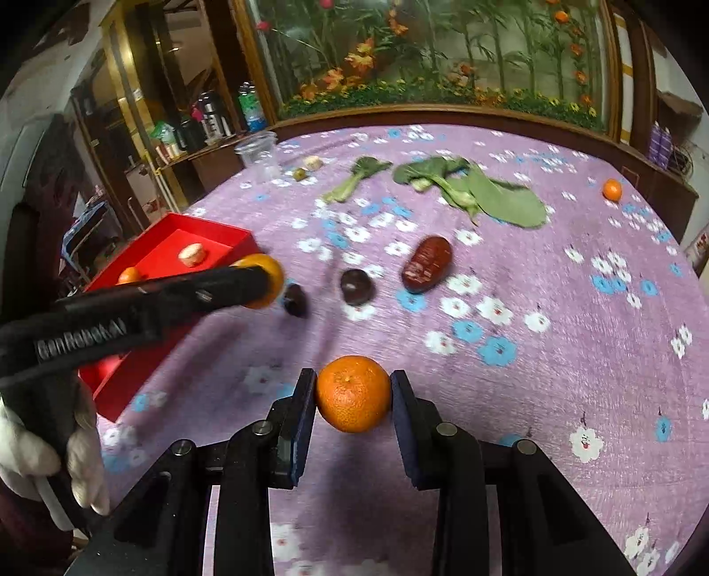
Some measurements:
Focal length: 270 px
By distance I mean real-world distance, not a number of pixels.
<question>How far is the point at x=392, y=288 away from the point at x=449, y=200?</question>
<answer>15.0 cm</answer>
<question>In this photo, does the point at x=449, y=200 lie less than 60 cm from the point the shot was taken from? Return a boolean.</question>
<answer>True</answer>
<question>How far away does the point at x=281, y=84 sit from the point where this was shot?</question>
<answer>108.9 cm</answer>
<question>Now determine: the point at x=392, y=288 or the point at x=173, y=189, which is farther from the camera?</question>
<answer>The point at x=173, y=189</answer>
<question>How far from the camera would you say the point at x=207, y=218 is?</question>
<answer>38.5 cm</answer>
<question>what is distance between the point at x=557, y=192 and the point at x=281, y=84</question>
<answer>149.0 cm</answer>
<question>Along the camera's depth axis, how much farther is the point at x=557, y=192 than the point at x=163, y=492?</question>
<answer>23.1 cm</answer>
